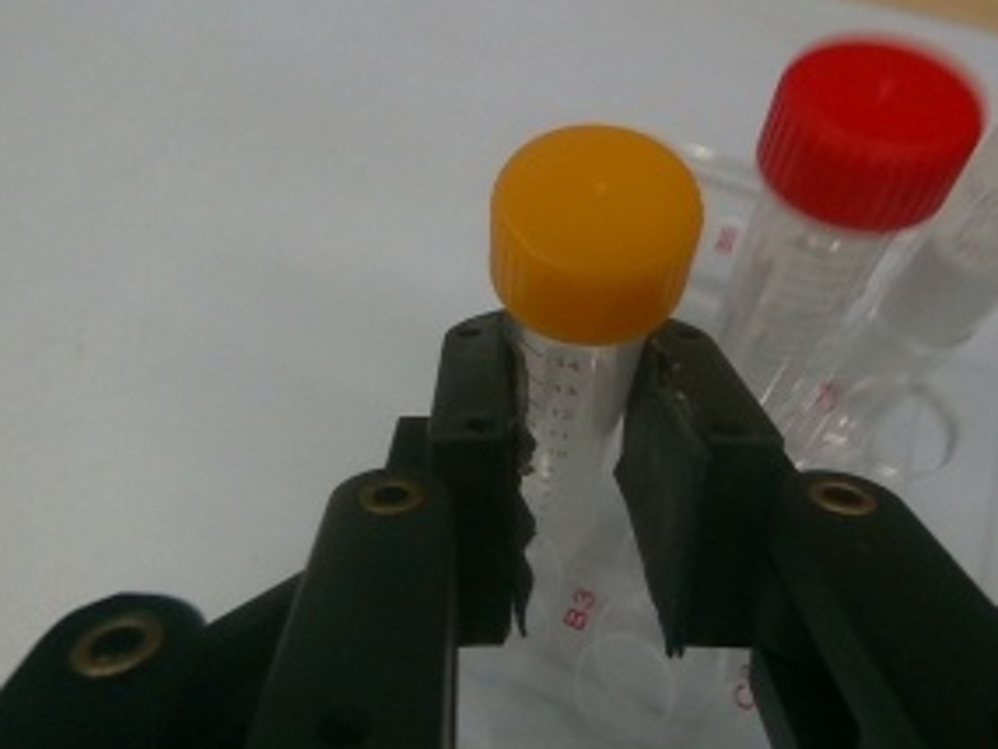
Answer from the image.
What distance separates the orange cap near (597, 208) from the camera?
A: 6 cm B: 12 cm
A
